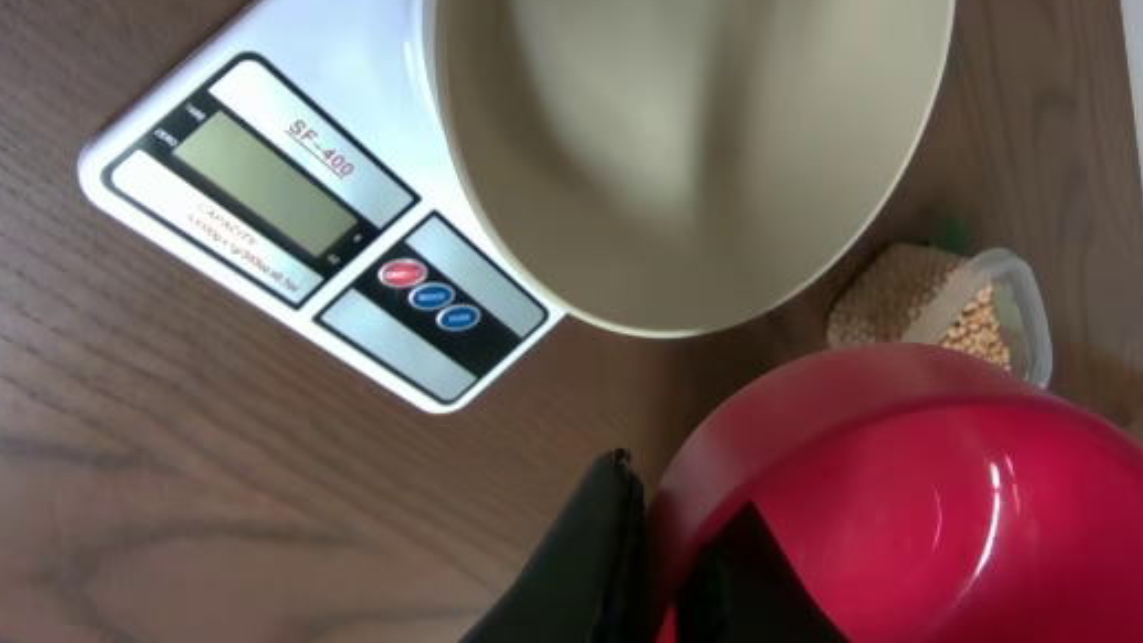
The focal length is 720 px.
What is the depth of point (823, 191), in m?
0.254
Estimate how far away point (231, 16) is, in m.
0.209
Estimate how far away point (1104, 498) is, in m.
0.102
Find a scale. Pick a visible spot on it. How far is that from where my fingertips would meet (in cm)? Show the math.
Where the fingertips would meet: pixel (661, 500), depth ≈ 9.5 cm
Scale: pixel (273, 166), depth ≈ 21.4 cm
Ahead = object depth − fingertip depth = 21.4 − 9.5 = 11.9 cm
Right of the fingertips ≈ -11.8 cm
Down from the fingertips ≈ -5.8 cm
Distance = √(ahead² + right² + down²) = √(11.9² + (-11.8)² + (-5.8)²) = 17.7 cm
